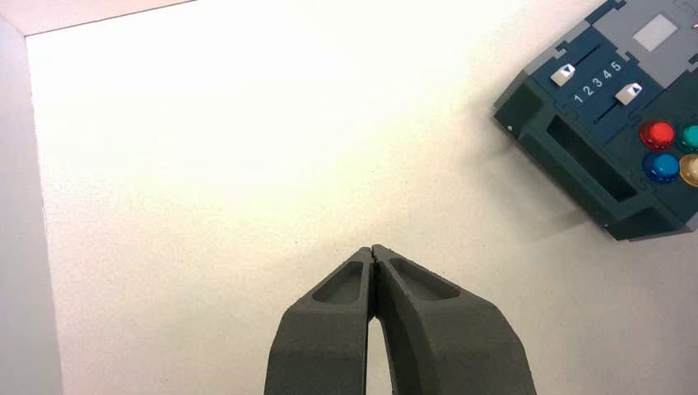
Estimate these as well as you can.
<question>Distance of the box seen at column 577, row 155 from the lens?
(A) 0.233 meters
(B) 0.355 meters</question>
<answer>B</answer>
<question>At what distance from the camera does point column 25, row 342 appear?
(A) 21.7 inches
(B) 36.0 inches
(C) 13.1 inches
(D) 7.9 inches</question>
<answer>C</answer>
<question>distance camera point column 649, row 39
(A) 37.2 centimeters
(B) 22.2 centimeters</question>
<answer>A</answer>
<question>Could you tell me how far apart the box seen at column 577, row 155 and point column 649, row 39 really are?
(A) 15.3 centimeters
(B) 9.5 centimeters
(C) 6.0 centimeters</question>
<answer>A</answer>
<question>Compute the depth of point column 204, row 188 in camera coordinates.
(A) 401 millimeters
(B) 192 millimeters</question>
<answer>A</answer>
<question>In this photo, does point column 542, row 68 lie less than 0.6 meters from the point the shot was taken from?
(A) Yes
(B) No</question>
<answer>A</answer>
